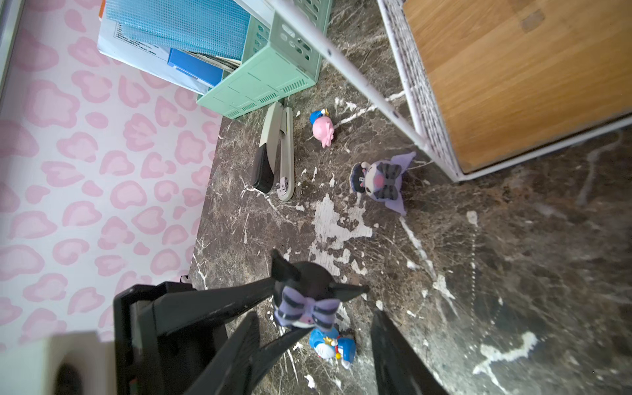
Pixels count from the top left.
Relative to my fingertips, how far to the side is the purple-hooded tiny toy at (376, 180) (cm)? Use signs: + is right. 5.6
Robot, how far are your fingertips from the stapler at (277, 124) (cm)? 31.0
What is the remaining forward travel for the fingers to reach the purple-hooded tiny toy at (376, 180) (cm)? 12.6
From the gripper's perspective, how far above or below its aim is the purple-hooded tiny toy at (376, 180) (cm)? Use signs: + is up. 1.1
